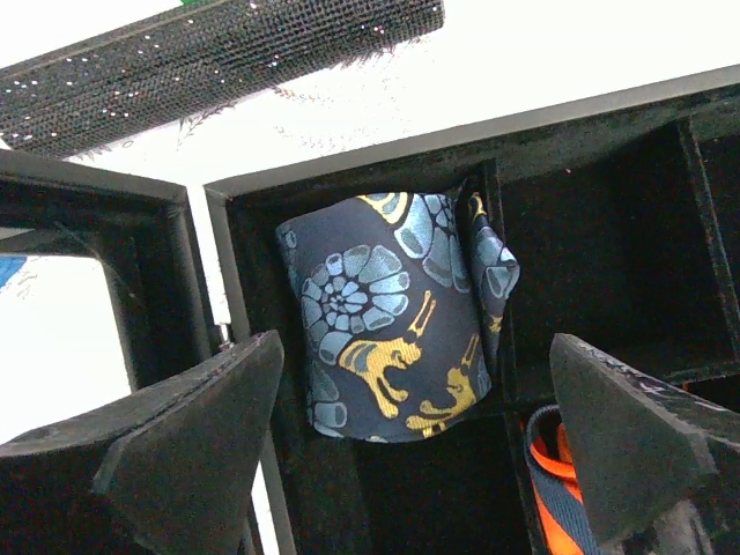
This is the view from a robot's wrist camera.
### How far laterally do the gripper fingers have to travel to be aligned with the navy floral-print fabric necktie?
0.3 centimeters to the left.

